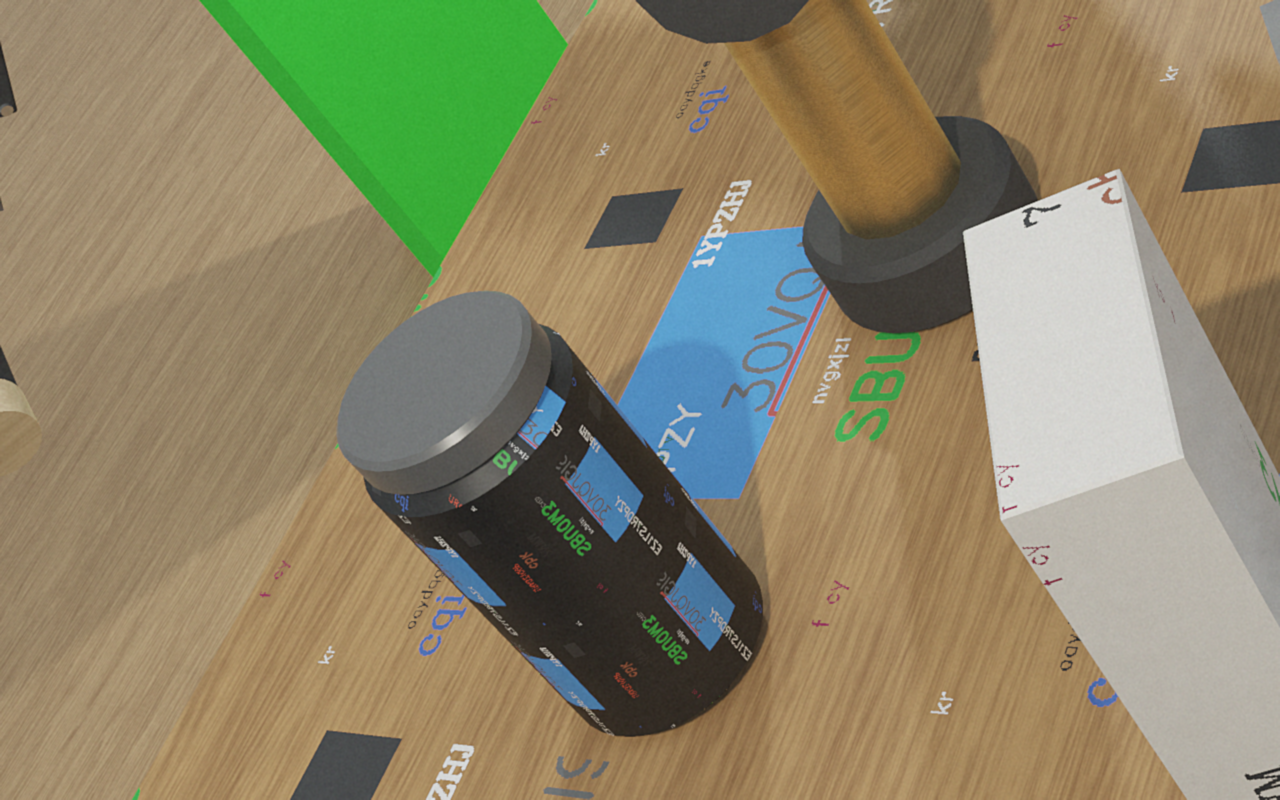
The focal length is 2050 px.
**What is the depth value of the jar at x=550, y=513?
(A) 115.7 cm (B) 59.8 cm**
B

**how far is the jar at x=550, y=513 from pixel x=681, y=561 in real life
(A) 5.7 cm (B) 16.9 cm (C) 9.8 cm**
A

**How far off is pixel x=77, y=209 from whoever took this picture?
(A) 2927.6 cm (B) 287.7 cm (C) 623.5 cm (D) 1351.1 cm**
B

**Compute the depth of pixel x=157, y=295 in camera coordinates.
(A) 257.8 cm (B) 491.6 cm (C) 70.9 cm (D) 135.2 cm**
A

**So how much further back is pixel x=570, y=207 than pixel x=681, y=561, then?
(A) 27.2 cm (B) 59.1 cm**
A

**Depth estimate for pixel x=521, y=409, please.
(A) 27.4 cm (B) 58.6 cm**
B

